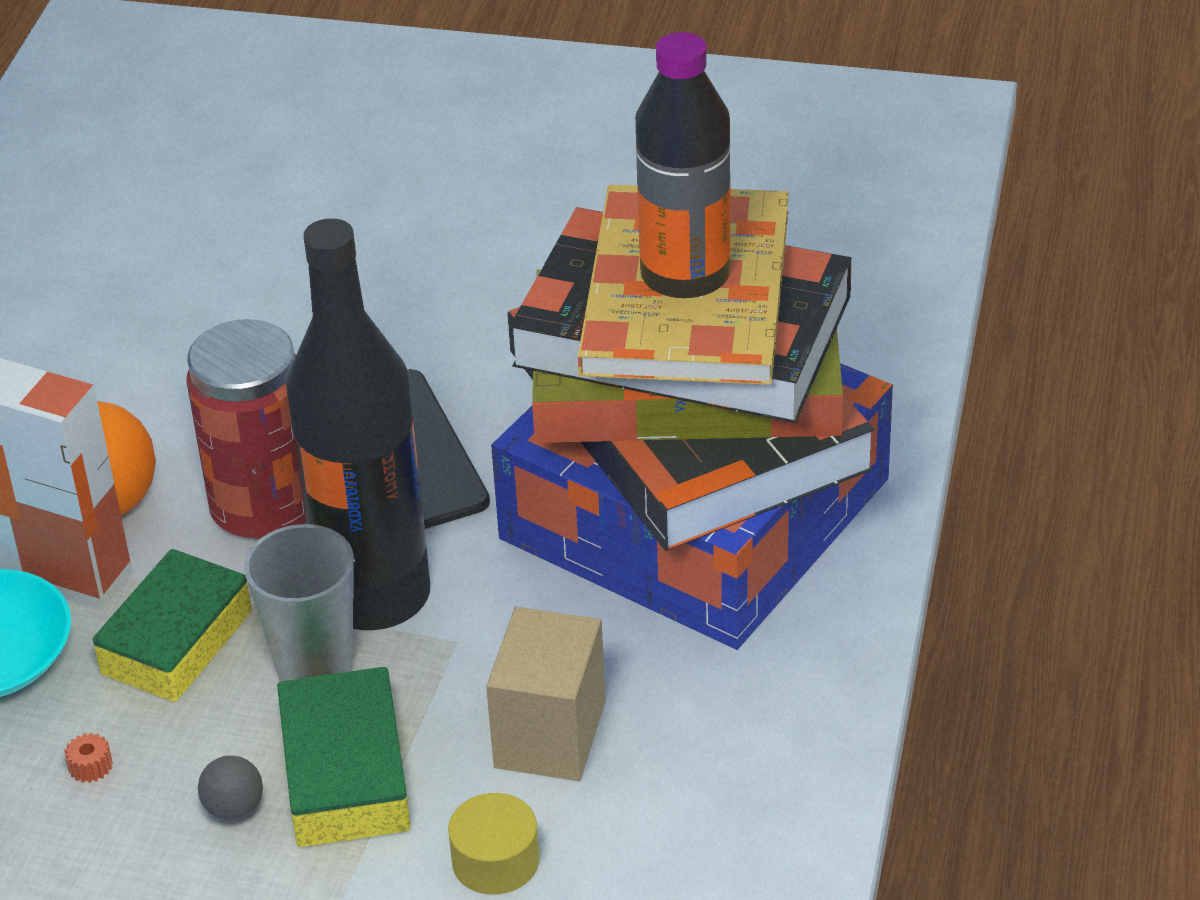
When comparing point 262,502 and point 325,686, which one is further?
point 262,502

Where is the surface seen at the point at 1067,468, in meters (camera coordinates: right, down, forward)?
(0.470, 0.019, 2.840)

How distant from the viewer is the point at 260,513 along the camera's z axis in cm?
190.1

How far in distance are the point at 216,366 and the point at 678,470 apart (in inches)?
12.36

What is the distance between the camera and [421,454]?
1969mm

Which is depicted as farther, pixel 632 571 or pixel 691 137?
pixel 632 571

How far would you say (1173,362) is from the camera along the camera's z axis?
9.688 ft

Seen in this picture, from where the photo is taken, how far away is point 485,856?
65.80 inches

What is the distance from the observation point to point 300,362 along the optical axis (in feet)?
5.694

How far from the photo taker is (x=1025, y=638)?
2669 mm

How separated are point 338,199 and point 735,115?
32.7 cm

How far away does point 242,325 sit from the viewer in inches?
73.74

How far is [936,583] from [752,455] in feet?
3.202

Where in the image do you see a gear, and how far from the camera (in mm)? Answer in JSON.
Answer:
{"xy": [88, 757], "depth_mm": 1761}

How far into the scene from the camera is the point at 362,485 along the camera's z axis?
5.803ft

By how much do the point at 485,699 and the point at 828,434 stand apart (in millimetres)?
277

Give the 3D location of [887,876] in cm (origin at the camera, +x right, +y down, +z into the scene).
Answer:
(25.1, 37.2, 246.5)
